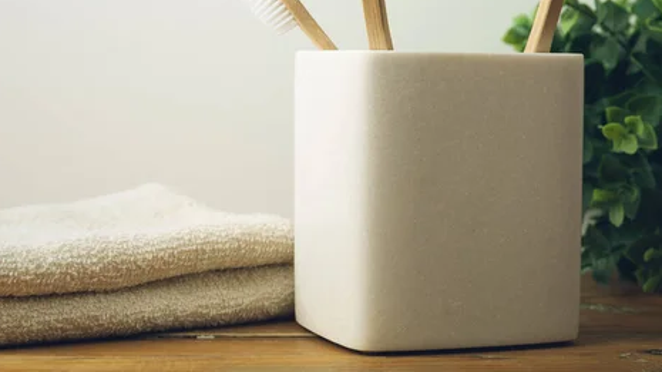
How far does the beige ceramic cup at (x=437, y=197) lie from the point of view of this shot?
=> 54.5 centimetres
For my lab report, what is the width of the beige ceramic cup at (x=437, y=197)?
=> 10.0 centimetres
